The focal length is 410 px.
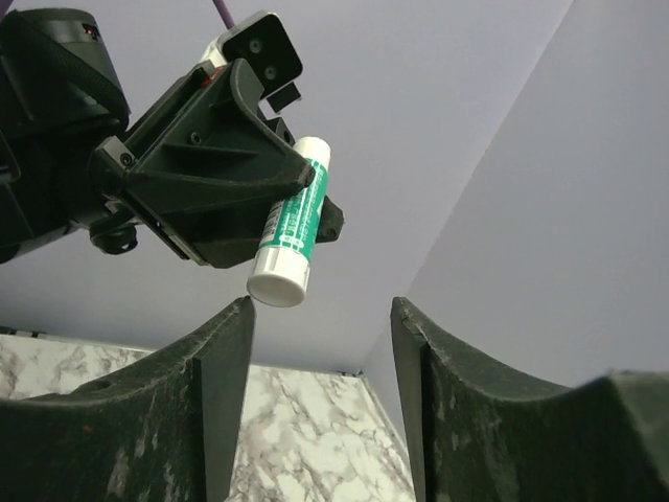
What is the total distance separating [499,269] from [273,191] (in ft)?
2.193

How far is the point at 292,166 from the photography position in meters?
0.153

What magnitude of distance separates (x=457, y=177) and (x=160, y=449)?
830mm

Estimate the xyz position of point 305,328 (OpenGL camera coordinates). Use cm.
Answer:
(-7.0, -16.3, -89.3)

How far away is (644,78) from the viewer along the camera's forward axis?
0.590 m

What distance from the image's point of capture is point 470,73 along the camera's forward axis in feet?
2.390

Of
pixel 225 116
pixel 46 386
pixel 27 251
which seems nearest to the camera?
pixel 225 116

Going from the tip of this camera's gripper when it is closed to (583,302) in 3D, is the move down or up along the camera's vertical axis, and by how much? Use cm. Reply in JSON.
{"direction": "down", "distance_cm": 5.2}

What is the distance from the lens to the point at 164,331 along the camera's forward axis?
0.775 m

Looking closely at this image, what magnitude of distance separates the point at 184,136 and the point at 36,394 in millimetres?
568

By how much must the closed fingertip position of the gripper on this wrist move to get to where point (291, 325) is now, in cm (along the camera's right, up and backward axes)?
(-9.3, -13.3, -72.5)

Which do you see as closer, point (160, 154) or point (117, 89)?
point (160, 154)

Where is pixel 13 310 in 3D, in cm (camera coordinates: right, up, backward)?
(-53.2, -9.2, -66.3)

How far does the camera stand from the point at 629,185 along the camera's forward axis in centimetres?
57.7

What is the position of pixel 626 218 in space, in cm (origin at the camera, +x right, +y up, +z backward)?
(40.8, 5.1, -57.2)

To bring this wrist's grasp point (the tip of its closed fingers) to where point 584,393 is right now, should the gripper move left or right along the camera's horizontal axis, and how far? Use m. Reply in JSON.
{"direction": "right", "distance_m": 0.029}

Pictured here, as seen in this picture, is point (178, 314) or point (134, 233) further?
point (178, 314)

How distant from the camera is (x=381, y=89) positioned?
27.13 inches

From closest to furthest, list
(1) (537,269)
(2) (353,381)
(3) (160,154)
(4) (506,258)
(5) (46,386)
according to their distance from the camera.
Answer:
(3) (160,154)
(5) (46,386)
(1) (537,269)
(4) (506,258)
(2) (353,381)

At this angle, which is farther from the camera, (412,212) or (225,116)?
(412,212)

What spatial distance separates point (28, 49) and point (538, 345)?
0.693 m

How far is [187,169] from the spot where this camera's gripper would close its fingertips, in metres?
0.093

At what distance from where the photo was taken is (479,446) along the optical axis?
58mm

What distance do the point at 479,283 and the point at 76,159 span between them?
0.683 metres

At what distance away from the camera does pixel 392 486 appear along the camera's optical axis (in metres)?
0.709

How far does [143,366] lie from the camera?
87 millimetres

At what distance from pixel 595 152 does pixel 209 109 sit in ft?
2.081
